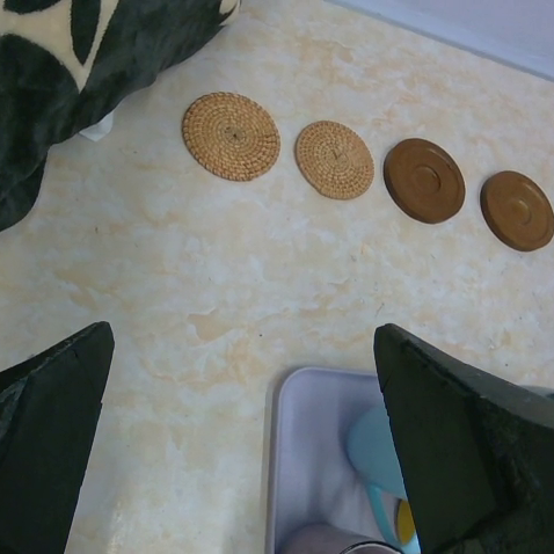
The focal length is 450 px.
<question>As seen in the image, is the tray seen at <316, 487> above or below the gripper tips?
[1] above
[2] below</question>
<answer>2</answer>
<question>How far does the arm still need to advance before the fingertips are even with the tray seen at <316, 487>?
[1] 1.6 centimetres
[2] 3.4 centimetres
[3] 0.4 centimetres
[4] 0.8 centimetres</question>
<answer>2</answer>
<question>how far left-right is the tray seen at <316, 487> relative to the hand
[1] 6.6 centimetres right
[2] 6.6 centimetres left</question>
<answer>1</answer>
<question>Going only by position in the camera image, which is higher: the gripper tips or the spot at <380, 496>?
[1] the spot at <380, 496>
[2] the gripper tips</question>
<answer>2</answer>
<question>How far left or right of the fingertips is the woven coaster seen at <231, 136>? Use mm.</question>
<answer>15 millimetres left</answer>
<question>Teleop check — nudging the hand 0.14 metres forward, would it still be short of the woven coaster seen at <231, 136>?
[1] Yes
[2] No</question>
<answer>1</answer>
